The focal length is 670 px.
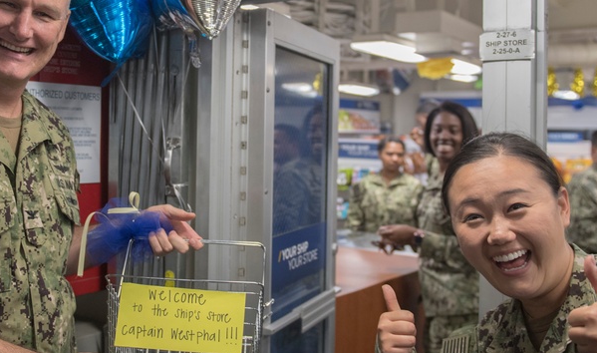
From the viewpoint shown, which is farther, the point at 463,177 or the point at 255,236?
the point at 255,236

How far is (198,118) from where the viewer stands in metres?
2.35

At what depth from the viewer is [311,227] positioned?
2887 millimetres

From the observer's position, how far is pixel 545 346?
1.37m

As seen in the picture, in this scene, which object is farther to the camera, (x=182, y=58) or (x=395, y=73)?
(x=395, y=73)

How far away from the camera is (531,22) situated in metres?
1.93

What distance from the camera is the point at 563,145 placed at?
12334mm

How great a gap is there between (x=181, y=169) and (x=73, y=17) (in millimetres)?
617

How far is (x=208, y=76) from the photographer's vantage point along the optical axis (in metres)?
2.33

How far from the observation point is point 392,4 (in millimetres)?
7145

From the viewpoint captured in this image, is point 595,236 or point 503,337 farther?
point 595,236

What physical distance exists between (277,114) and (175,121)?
407mm

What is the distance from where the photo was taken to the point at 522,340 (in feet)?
4.70

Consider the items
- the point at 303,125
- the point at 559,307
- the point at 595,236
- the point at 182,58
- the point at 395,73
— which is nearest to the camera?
the point at 559,307

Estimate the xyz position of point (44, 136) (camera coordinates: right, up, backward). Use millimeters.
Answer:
(-682, 108, -1767)

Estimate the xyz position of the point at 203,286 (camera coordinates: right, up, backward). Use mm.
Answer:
(-337, -391, -2356)

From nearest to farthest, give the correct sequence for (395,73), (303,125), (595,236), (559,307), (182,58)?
(559,307), (182,58), (303,125), (595,236), (395,73)

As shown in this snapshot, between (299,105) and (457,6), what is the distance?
17.2ft

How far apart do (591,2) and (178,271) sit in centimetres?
644

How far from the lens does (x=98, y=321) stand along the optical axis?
8.32 ft

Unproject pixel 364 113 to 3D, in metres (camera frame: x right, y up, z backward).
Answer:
(1.32, 1.27, -13.52)

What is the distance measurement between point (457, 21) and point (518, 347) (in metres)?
6.32

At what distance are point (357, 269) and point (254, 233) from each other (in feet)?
5.87
